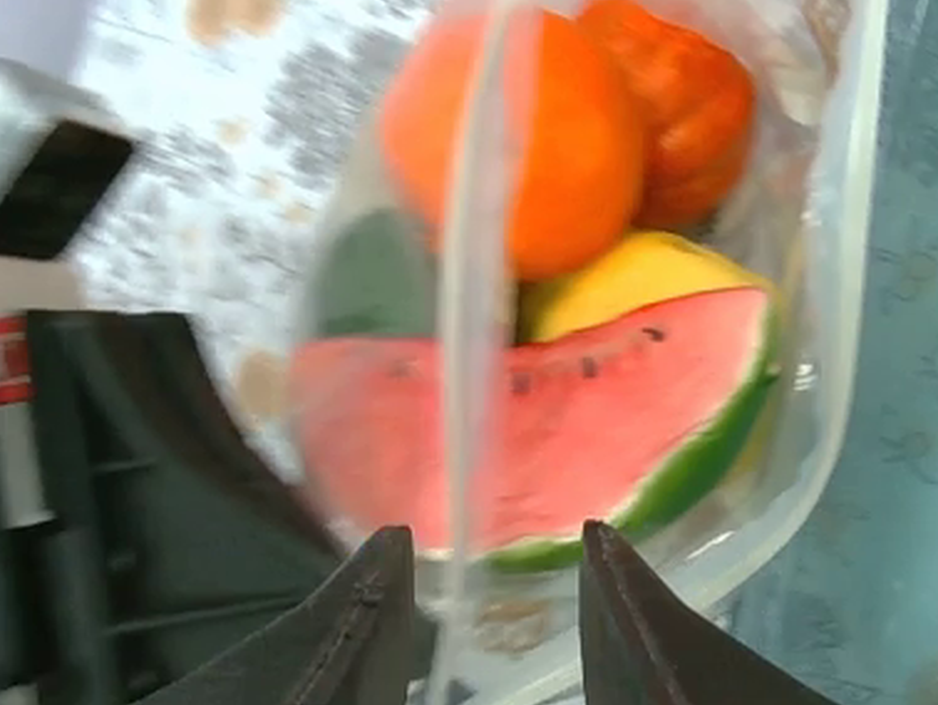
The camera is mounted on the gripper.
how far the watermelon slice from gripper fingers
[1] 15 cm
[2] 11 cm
[2] 11 cm
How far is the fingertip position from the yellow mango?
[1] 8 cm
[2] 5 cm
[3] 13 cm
[3] 13 cm
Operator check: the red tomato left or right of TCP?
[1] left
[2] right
[2] right
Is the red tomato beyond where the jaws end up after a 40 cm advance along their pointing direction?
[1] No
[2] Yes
[1] No
